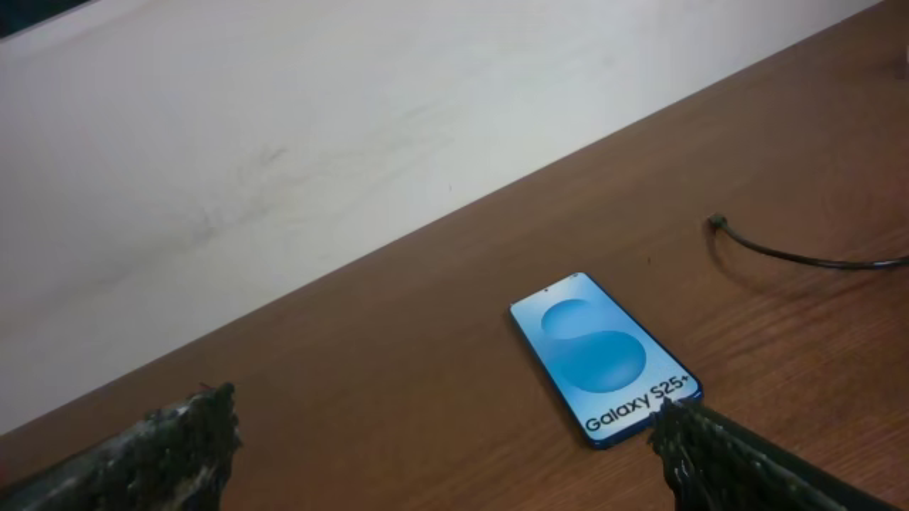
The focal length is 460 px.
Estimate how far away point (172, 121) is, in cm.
52.3
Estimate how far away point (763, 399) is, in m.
0.256
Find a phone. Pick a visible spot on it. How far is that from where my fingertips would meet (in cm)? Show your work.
Where the fingertips would meet: at (450, 419), depth ≈ 9.5 cm
Phone: at (614, 369), depth ≈ 30.4 cm
Forward = object depth - fingertip depth = 30.4 - 9.5 = 20.9 cm
Right of the fingertips ≈ 10.6 cm
Down from the fingertips ≈ 4.1 cm
Distance = sqrt(forward^2 + right^2 + down^2) = sqrt(20.9^2 + 10.6^2 + 4.1^2) = 23.8 cm
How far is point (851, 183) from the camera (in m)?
0.375
